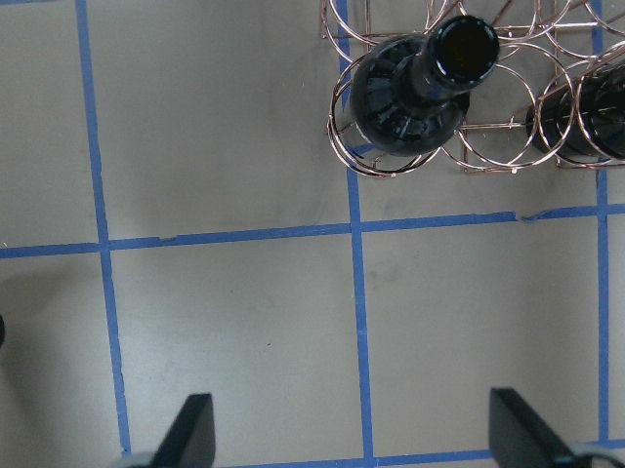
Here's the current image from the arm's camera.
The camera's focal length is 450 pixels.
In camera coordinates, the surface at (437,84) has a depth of 184 mm.
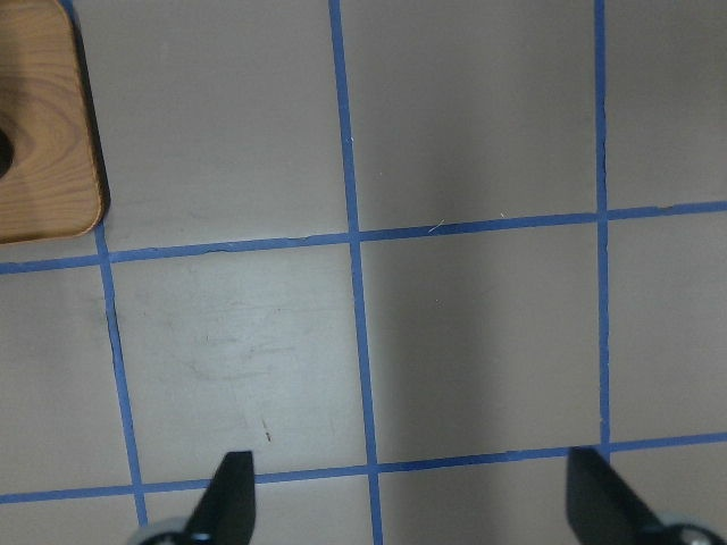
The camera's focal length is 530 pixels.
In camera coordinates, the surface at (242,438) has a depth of 532 mm.
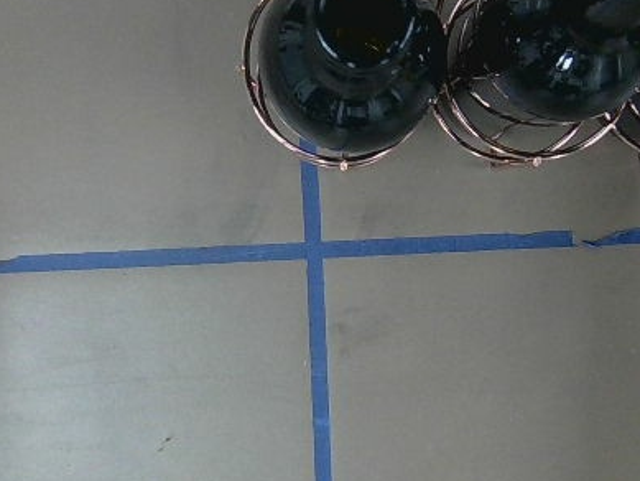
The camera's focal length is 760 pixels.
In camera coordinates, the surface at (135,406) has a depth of 460 mm.
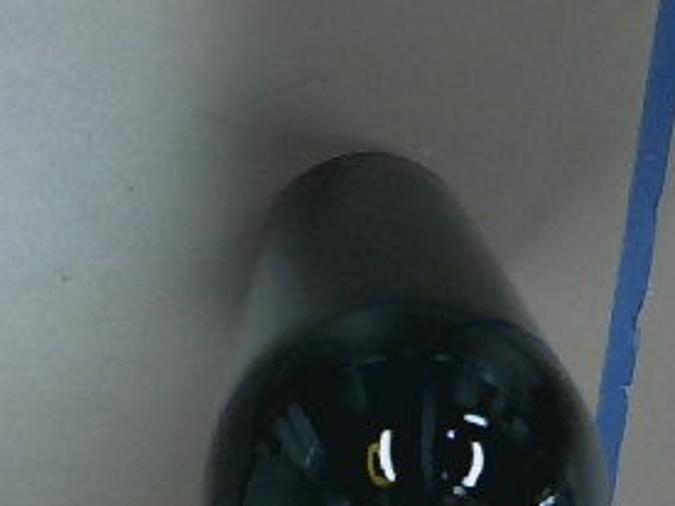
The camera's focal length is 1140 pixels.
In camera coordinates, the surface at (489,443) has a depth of 187 mm.
